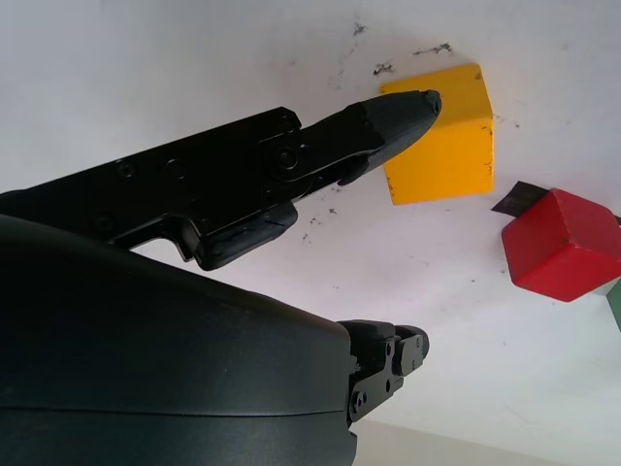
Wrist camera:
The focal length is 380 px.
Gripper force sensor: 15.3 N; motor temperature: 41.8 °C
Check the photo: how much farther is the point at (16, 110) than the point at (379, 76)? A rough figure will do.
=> ~4 cm
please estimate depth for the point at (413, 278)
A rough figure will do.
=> ~33 cm
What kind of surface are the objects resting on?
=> They are resting on a pale, whitish surface with some dark scuff marks.
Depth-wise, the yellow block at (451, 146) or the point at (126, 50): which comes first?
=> the yellow block at (451, 146)
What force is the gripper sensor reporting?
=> The gripper force sensor is reporting 15.3 N.
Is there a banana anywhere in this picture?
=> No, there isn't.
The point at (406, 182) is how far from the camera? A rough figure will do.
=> ~19 cm
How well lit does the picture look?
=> Brightly lit, slightly soft
